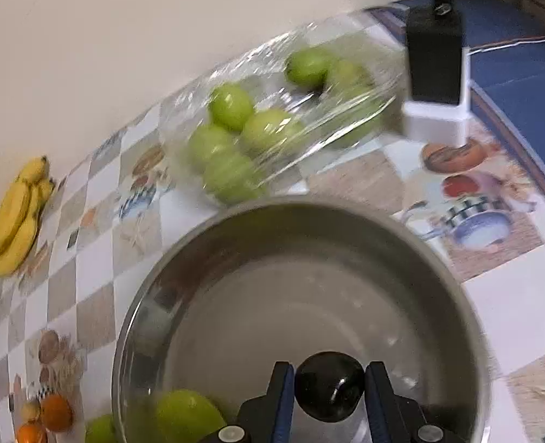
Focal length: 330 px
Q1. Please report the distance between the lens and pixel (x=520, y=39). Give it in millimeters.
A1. 264 millimetres.

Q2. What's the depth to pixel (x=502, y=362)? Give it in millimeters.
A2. 140 millimetres.

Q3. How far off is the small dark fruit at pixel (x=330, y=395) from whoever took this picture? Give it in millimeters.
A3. 105 millimetres.

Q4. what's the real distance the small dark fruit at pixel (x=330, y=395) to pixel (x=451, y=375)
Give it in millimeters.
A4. 79 millimetres.

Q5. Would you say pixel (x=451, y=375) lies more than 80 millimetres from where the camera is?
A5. Yes.

